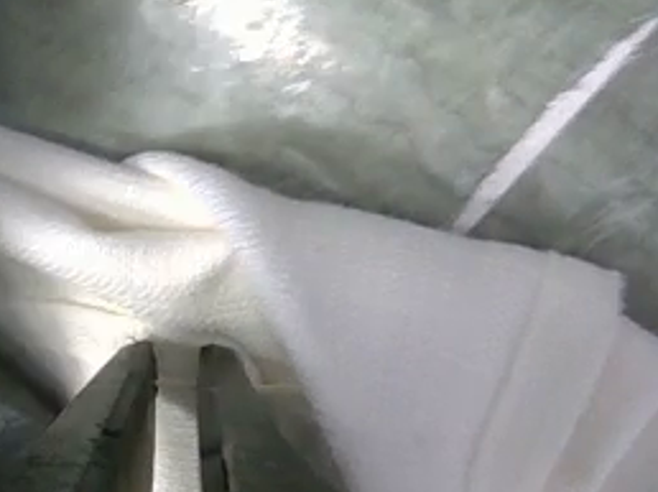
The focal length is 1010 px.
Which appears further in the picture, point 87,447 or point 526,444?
point 526,444

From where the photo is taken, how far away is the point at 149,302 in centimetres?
14.9

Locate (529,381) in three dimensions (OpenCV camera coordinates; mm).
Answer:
(27, 19, 143)

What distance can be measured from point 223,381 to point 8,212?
0.149 ft

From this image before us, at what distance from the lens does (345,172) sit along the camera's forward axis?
14.0 cm

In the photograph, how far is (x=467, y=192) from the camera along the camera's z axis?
0.448 feet

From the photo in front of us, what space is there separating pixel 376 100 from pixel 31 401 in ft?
0.228

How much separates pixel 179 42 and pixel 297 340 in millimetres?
46

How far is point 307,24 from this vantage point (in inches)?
5.25

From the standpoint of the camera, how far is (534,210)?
0.135 metres

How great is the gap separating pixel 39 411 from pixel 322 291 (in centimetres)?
4.9

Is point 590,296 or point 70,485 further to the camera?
point 590,296

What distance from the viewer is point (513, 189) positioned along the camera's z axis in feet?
0.443

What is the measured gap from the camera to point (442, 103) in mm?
133

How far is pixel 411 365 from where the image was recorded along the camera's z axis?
0.480 ft

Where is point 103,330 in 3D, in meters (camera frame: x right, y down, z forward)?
(-0.035, 0.013, 0.153)

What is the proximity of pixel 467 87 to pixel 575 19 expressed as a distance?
0.015 metres

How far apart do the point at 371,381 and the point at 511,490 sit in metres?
0.026

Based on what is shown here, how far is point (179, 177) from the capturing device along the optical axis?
0.146 meters

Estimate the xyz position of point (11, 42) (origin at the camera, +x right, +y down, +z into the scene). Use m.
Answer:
(-0.047, -0.031, 0.146)
